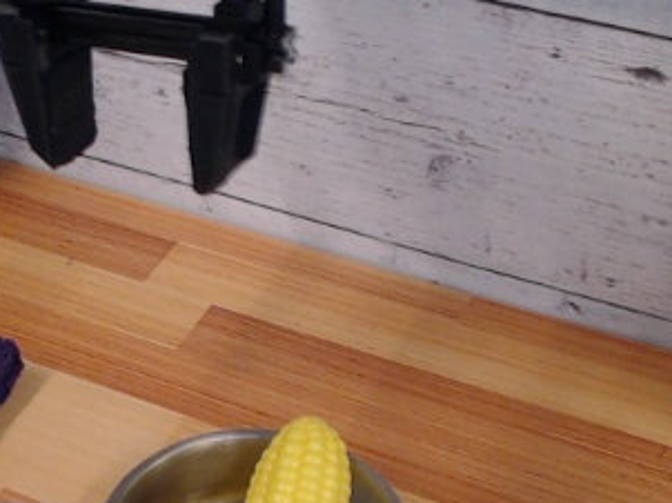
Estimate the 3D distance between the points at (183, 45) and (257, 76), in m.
0.03
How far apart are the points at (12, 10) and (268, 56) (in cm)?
7.9
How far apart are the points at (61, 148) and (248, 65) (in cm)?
7.5
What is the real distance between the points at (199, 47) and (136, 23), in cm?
2.6
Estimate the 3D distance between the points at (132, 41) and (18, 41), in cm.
3.5
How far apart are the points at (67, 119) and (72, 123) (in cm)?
0.3
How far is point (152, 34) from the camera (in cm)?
39.0
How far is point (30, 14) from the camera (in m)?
0.40
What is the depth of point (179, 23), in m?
0.39
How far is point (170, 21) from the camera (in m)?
0.39
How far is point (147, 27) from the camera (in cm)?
39.0
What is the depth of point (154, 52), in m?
0.39
